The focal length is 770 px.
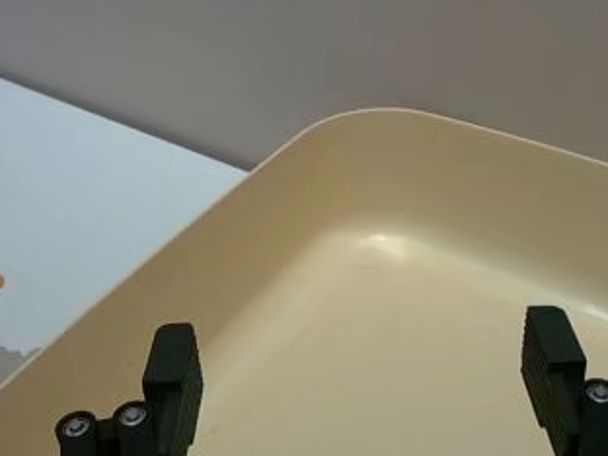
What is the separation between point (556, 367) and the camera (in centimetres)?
16.3

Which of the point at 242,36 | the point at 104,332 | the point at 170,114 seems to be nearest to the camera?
the point at 104,332

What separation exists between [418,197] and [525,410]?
12.2cm

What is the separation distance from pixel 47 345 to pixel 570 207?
9.30 inches

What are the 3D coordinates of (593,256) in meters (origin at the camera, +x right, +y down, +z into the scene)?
(0.139, 0.013, 0.364)

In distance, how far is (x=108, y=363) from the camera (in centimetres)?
31.4

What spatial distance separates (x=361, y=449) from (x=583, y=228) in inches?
5.72

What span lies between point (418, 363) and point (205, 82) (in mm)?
225

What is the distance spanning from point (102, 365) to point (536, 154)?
8.36 inches

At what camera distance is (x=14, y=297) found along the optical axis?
1.442ft

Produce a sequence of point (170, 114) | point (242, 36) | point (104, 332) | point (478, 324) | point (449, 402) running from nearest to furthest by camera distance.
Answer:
point (104, 332), point (449, 402), point (478, 324), point (242, 36), point (170, 114)

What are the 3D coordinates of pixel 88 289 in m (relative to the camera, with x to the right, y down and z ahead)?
(-0.120, 0.034, 0.439)

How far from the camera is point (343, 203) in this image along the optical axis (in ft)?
1.353

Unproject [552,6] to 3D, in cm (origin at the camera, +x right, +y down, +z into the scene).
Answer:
(10.5, -9.4, 31.5)

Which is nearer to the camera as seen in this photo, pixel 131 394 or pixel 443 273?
pixel 131 394

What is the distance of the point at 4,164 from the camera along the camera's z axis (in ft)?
1.737

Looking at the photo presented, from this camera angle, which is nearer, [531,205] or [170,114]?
[531,205]

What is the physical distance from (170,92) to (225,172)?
64 mm

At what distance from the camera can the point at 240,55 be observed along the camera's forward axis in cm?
44.7

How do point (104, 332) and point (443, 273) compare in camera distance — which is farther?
point (443, 273)

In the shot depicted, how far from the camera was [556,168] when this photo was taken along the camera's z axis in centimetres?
35.2

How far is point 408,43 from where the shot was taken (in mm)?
372

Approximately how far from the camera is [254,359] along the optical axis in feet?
1.230
